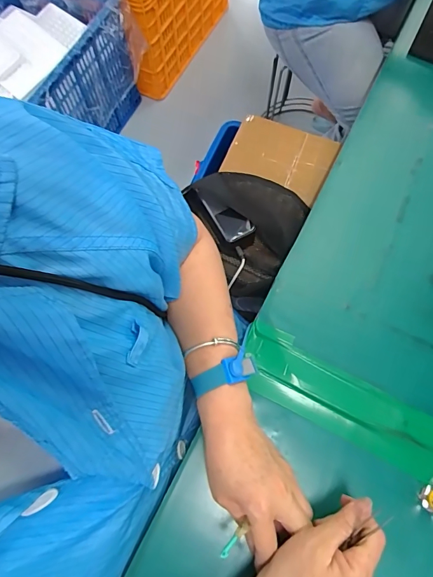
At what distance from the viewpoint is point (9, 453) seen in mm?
233

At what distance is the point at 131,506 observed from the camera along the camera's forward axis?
12.48 inches

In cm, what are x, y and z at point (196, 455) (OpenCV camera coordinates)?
(-2.3, 20.2, 47.3)

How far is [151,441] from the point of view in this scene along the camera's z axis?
303 millimetres

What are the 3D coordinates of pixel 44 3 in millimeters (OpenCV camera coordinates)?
(-546, -912, 1232)

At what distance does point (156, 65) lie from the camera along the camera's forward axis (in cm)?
133.4

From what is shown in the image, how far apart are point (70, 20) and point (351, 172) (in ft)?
3.953

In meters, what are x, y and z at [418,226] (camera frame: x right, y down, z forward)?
(0.271, -0.083, 0.491)

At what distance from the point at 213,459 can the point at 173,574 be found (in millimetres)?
132

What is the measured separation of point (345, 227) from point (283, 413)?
0.823 feet

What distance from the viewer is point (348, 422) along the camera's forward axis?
417 millimetres

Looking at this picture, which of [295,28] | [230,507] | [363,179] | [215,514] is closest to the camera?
[230,507]

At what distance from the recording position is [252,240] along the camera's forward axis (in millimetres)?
639

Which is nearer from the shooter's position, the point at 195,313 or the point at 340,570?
the point at 340,570

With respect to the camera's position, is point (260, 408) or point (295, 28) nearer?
point (260, 408)

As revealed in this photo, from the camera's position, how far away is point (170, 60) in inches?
54.69

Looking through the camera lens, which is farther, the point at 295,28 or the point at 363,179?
the point at 295,28

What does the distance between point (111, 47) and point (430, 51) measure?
925 millimetres

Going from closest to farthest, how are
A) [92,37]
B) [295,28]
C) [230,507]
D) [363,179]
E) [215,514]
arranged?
1. [230,507]
2. [215,514]
3. [363,179]
4. [295,28]
5. [92,37]

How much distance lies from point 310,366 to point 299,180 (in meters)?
0.394

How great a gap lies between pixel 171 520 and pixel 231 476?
0.424 feet

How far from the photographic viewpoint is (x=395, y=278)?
46.9 cm

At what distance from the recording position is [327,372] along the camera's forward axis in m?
0.433
